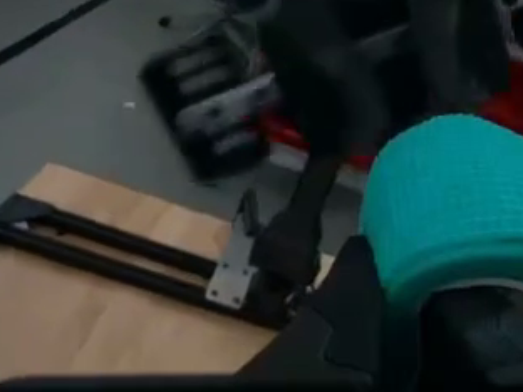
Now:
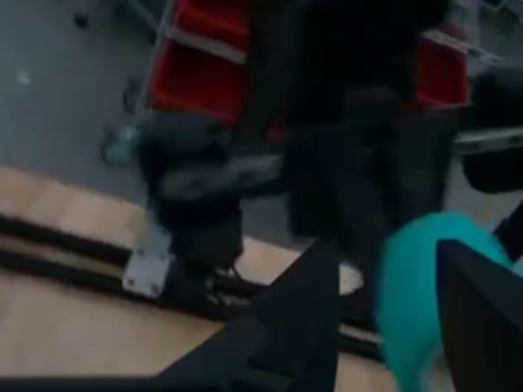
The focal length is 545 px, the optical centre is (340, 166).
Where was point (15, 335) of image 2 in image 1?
[106, 338]
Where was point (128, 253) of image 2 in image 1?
[213, 265]
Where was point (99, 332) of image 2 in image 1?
[182, 340]
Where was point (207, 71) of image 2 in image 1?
hidden
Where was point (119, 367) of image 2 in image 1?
[200, 376]
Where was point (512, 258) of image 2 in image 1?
out of view
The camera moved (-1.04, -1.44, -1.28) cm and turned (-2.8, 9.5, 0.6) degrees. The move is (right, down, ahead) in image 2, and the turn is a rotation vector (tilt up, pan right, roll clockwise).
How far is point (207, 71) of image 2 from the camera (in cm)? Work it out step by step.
In image 1: hidden, so can't triangulate
Depth by eye: about 206.1 cm
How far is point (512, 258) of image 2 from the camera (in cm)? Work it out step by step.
In image 1: out of view, so can't triangulate
Depth by eye: about 71.5 cm
